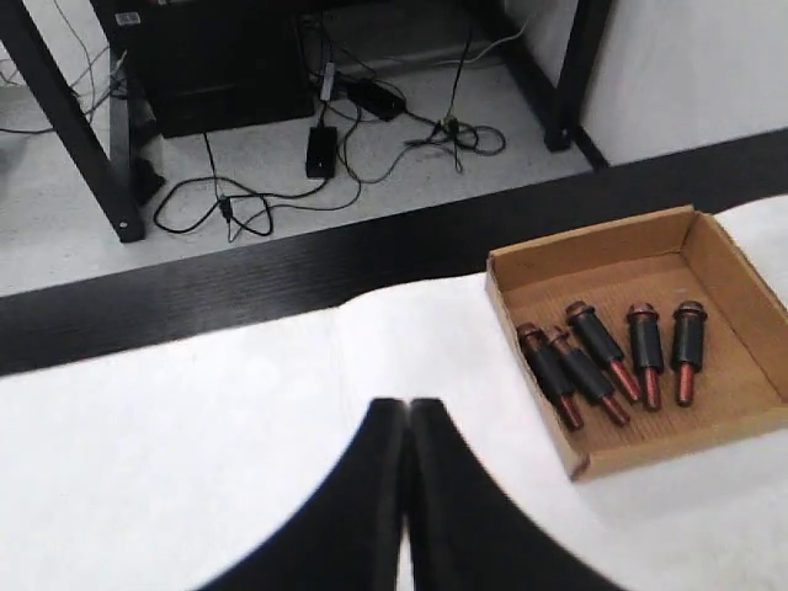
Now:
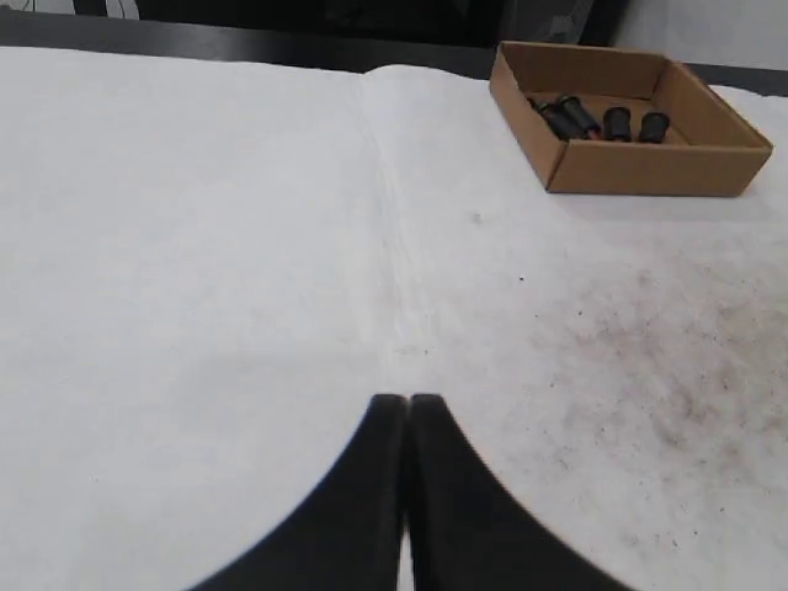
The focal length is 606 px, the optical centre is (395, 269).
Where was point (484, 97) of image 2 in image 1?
[484, 307]
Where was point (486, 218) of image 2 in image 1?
hidden
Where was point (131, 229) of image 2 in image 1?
out of view
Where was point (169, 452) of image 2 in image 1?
out of view
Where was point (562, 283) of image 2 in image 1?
out of view
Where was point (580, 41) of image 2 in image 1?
out of view
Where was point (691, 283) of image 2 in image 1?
out of view
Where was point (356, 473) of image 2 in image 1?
on the gripper
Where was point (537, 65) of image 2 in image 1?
[540, 259]
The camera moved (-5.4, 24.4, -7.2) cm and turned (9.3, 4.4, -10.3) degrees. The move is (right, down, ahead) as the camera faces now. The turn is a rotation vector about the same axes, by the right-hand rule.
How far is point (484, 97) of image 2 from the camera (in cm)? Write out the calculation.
Match in image 1: (484, 307)
Lens distortion: small
Corrected for the turn = (484, 307) rotated by (-9.3, -4.4, 10.3) degrees = (421, 418)
Parallax in y = 418 − 97 = 321 px
Pixels from centre = 418 − 269 = 149 px
Depth = (focal length × move down − pixels from centre × move ahead) ÷ parallax = (606 × 24.4 − 149 × (-7.2)) ÷ 321 = (14786.4 − (-1072.8)) ÷ 321 = 15859.2 ÷ 321 = 49.4 cm
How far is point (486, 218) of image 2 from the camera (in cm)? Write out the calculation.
Match in image 1: hidden, so can't triangulate
Depth ≈ 37.5 cm
